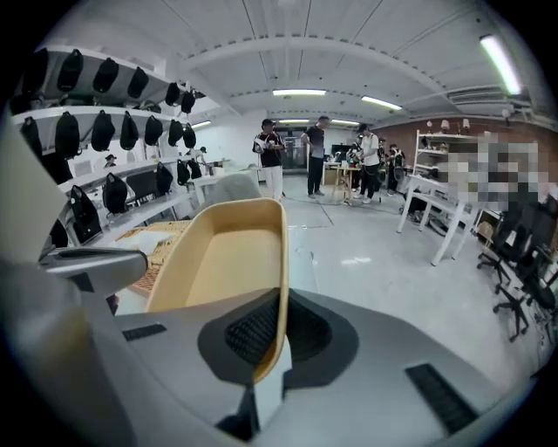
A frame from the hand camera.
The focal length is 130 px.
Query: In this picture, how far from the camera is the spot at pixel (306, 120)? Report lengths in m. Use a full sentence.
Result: In this image, the depth of the spot at pixel (306, 120) is roughly 4.35 m.
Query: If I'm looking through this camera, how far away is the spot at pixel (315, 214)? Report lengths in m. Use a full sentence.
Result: The distance from the camera to the spot at pixel (315, 214) comes out to 2.10 m.
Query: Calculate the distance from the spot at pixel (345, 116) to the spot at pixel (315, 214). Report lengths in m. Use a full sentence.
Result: The estimated distance from the spot at pixel (315, 214) to the spot at pixel (345, 116) is 5.02 m.
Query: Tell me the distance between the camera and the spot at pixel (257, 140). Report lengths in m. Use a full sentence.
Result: Measured from the camera, the spot at pixel (257, 140) is 2.08 m away.
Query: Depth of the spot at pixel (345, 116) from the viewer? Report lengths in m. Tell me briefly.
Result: The spot at pixel (345, 116) sits 4.10 m from the camera.
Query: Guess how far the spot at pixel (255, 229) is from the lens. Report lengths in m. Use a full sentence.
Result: Looking through the camera, the spot at pixel (255, 229) is about 0.15 m away.
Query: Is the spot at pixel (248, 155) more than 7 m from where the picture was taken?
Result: no
